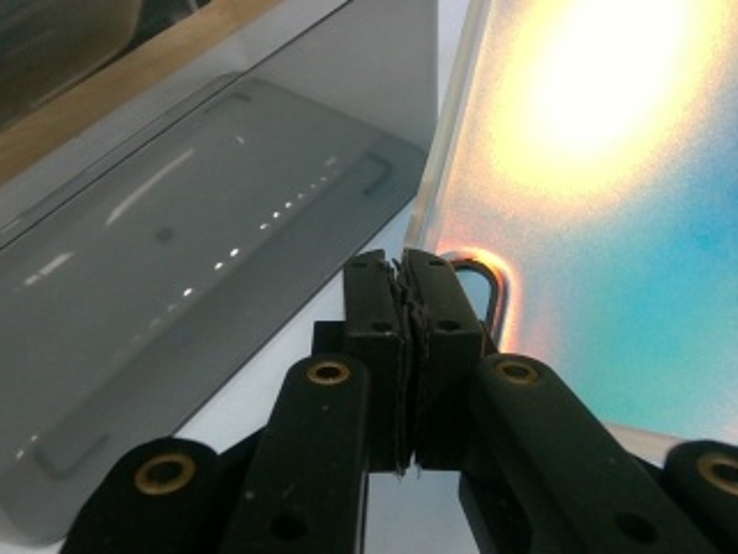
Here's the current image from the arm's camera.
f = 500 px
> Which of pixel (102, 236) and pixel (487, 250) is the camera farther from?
pixel (102, 236)
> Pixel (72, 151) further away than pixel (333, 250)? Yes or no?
yes
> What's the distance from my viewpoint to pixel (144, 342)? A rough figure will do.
8 in
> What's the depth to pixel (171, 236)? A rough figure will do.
9 in
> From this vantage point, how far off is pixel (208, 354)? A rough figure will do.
8 in
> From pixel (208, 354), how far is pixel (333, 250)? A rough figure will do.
3 in
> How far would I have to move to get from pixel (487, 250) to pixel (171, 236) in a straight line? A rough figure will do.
7 in
